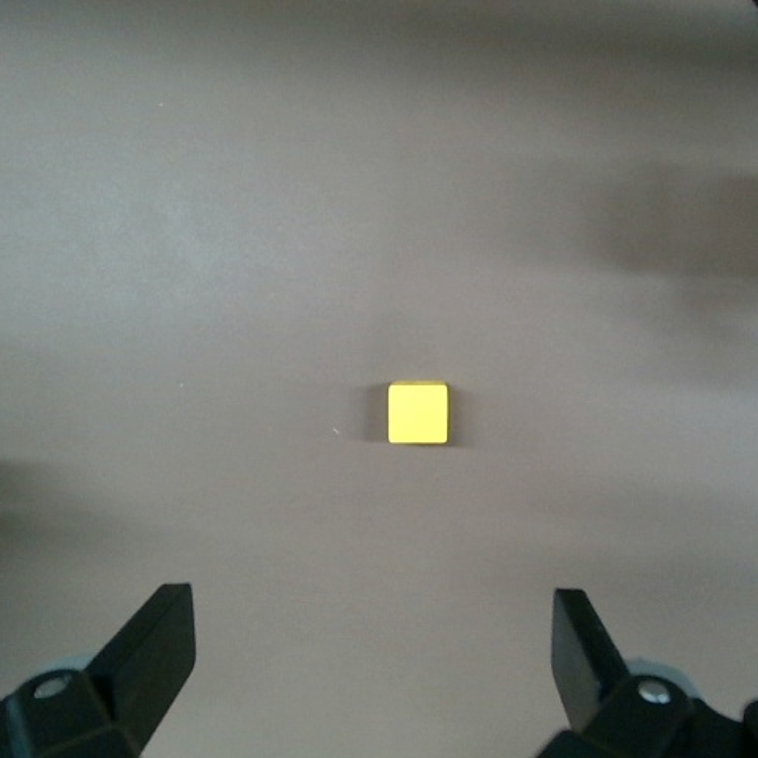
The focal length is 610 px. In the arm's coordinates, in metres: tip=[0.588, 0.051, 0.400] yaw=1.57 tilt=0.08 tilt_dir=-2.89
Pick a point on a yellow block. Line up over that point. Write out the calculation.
Yellow block: at (417, 403)
Spot straight below the gripper: (411, 435)
Error right in the image ≈ 0.006 m
Error up in the image ≈ 0.027 m
Image right, in the arm's axes = (cos(yaw), sin(yaw)) = (cos(1.57), sin(1.57)) = (0.001, 1.000)
Image up, in the arm's axes = (-sin(yaw), cos(yaw)) = (-1.000, 0.001)
Move = error right * image right + error up * image up = 0.006 * (0.001, 1.000) + 0.027 * (-1.000, 0.001) = (-0.027, 0.006) m
Target = tip + move = (0.588, 0.051) + (-0.027, 0.006) = (0.561, 0.057) m
Distance to move = sqrt((-0.027)^2 + 0.006^2) = 0.028 m
Lined up before moving (within 0.02 m)? 0.028 >= 0.02, so no
